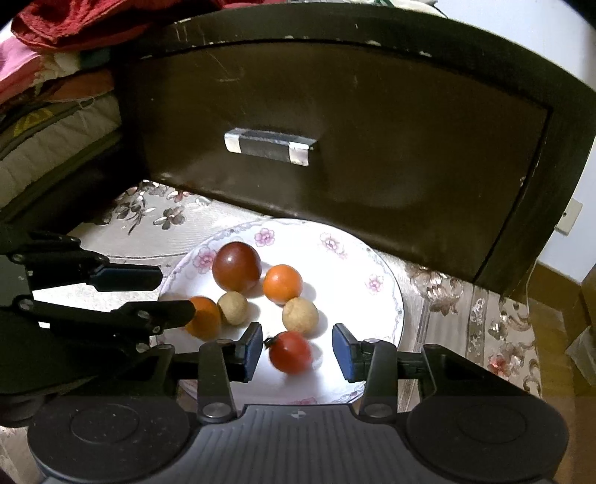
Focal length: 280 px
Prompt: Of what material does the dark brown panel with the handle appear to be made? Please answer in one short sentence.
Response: The dark brown panel appears to be made of wood.

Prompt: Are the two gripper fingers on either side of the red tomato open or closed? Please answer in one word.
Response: Open

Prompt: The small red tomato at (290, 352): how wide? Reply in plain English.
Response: The real-world width of the small red tomato at (290, 352) is close to 2.7 cm.

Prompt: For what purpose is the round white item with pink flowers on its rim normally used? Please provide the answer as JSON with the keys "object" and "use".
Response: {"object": "plate", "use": "holding or serving food"}

